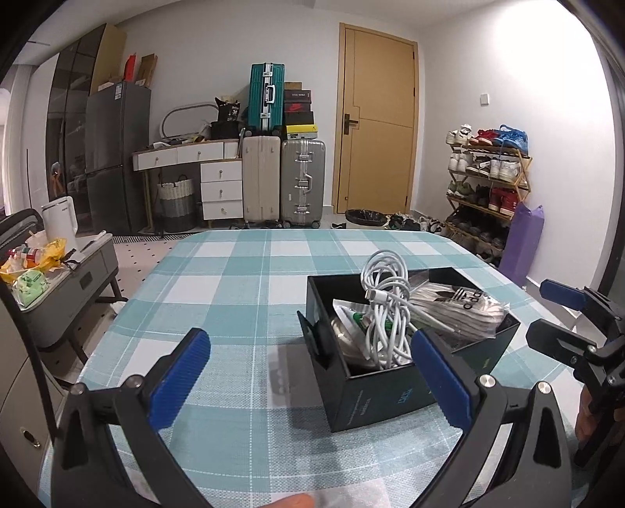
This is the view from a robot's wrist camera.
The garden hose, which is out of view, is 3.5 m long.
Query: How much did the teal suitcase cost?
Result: I can't tell the suitcase's price from a photo.
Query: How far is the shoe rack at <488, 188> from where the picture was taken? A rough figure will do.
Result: 132 centimetres.
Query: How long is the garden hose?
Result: The garden hose is 3.5 m long.
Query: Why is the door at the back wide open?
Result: The door at the back is actually closed.
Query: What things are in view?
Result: Table, box, white cable, suitcases, shoes, door, fridge, gripper jaws
